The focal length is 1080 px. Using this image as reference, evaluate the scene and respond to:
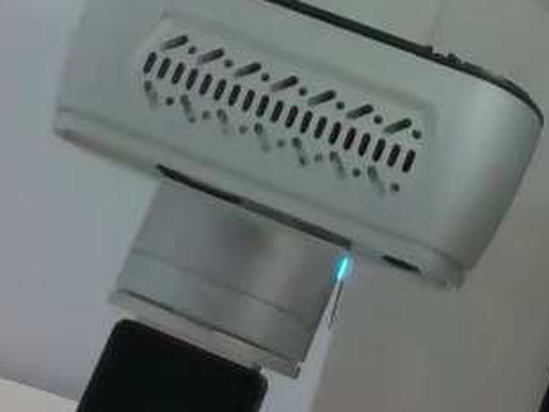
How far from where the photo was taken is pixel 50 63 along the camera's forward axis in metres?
0.944

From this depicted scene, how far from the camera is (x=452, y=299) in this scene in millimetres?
1906

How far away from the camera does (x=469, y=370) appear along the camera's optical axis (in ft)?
6.308

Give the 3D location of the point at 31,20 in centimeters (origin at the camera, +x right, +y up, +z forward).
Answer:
(-21.2, 16.2, 93.9)

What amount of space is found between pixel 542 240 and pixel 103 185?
1129 millimetres

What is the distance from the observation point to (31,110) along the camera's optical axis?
0.946 metres

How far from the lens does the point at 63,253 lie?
956 mm

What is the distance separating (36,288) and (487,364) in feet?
3.754

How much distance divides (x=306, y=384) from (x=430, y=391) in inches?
39.89

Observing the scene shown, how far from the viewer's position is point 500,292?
1.905 meters

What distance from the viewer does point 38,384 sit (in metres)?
0.965

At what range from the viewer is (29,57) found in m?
0.942

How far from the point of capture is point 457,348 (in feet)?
6.292

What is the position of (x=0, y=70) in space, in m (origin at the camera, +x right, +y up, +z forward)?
(-0.238, 0.119, 0.944)

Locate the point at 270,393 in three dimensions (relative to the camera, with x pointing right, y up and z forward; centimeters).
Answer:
(-0.3, -16.4, 96.0)
